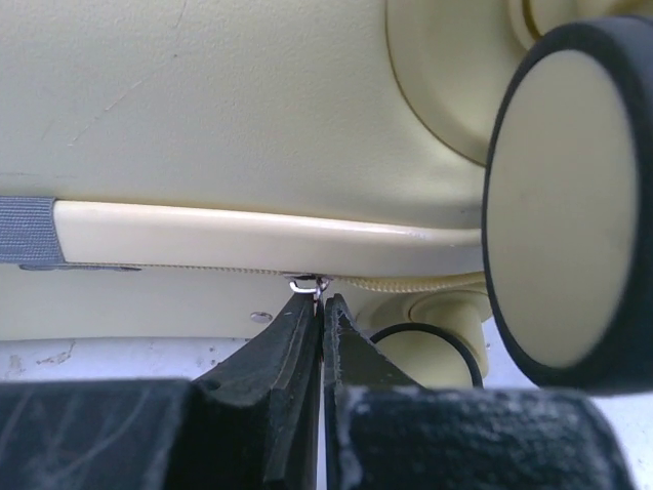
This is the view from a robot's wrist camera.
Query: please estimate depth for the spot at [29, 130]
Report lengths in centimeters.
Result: Seen from the camera, the spot at [29, 130] lies at a depth of 10 cm.
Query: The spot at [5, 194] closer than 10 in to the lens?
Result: Yes.
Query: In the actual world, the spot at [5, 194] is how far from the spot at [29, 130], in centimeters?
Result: The straight-line distance between the spot at [5, 194] and the spot at [29, 130] is 2 cm.
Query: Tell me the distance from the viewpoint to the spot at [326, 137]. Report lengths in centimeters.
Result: Looking through the camera, the spot at [326, 137] is about 10 cm away.
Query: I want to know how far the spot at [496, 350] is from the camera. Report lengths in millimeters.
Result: The z-distance from the camera to the spot at [496, 350] is 234 mm.
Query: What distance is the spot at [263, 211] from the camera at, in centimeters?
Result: From the lens, the spot at [263, 211] is about 12 cm away.
